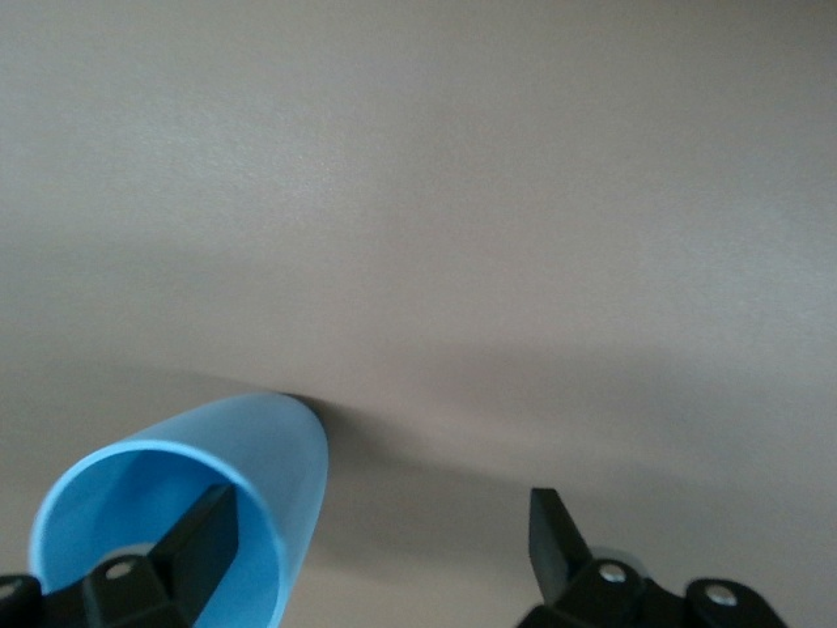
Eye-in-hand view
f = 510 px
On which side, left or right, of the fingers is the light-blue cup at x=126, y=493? left
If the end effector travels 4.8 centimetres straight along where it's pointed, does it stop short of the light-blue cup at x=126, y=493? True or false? false
